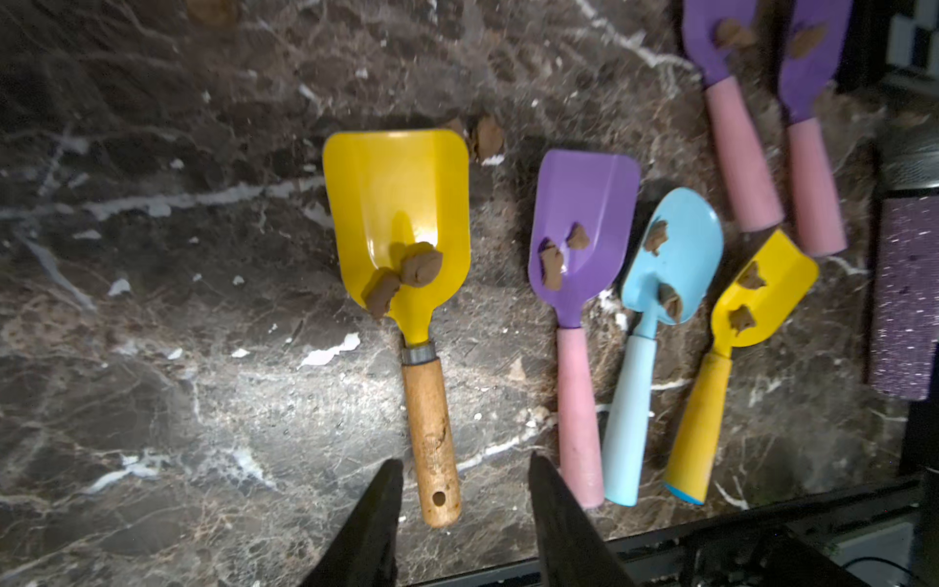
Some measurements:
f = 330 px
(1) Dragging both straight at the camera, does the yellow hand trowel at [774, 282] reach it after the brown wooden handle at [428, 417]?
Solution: yes
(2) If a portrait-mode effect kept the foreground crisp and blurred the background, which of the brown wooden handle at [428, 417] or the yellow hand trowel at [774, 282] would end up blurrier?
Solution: the yellow hand trowel
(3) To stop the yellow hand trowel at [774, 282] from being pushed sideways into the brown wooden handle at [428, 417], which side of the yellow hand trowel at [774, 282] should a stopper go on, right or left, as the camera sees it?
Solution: left
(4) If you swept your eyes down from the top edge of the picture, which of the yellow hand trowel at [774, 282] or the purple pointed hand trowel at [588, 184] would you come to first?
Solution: the purple pointed hand trowel
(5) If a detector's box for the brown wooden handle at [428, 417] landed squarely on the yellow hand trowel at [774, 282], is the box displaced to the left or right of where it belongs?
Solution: right
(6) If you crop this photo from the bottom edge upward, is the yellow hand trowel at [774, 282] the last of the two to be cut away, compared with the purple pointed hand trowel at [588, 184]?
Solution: no
